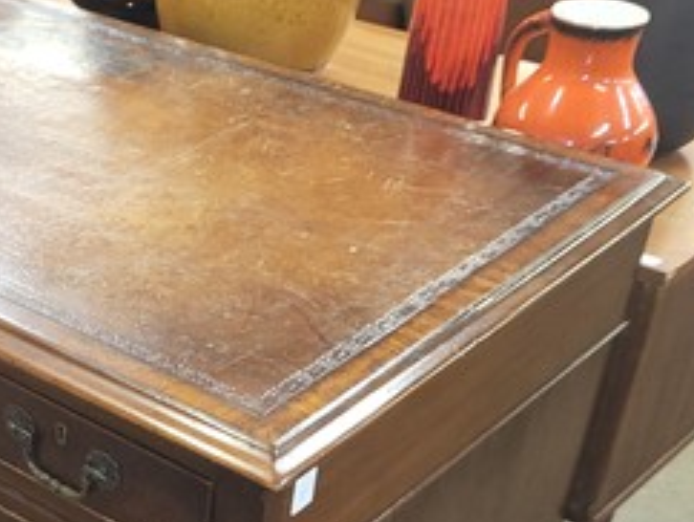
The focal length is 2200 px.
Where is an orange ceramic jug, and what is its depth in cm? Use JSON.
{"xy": [580, 81], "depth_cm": 238.7}
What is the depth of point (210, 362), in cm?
202.1
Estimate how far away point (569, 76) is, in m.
2.392
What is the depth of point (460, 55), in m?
2.482
